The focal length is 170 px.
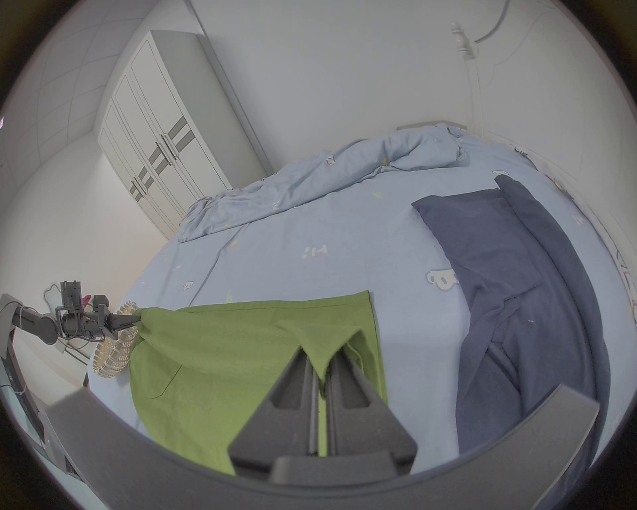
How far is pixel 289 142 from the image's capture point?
1293mm

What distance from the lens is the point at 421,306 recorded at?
0.610 ft

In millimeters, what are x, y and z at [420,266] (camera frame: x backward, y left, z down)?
(-225, -148, 15)

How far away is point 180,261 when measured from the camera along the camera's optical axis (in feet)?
1.96

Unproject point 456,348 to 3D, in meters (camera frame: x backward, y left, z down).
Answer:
(-0.136, -0.146, 0.097)

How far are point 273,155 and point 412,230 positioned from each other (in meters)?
1.53

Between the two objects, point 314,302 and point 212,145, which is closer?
point 314,302

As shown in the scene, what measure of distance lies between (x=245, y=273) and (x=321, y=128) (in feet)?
4.37

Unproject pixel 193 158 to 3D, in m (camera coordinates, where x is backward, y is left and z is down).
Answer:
(-0.978, 0.911, -0.711)

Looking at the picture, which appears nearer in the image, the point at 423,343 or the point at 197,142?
the point at 423,343

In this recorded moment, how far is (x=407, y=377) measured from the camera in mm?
139

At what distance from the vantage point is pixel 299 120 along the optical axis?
114.2 cm

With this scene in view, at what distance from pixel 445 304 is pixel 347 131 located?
4.641 ft

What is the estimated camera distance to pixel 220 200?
781 millimetres

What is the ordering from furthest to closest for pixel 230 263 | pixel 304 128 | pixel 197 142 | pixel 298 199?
pixel 304 128
pixel 197 142
pixel 298 199
pixel 230 263

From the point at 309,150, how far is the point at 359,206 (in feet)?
3.99

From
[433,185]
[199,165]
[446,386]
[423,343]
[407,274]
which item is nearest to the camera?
[446,386]

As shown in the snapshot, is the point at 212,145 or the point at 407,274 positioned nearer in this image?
the point at 407,274

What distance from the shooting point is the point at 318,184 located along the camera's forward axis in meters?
0.51

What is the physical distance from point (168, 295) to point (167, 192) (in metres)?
1.45

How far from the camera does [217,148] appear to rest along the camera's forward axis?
0.99 metres

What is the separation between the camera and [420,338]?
0.530ft

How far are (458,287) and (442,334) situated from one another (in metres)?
0.07
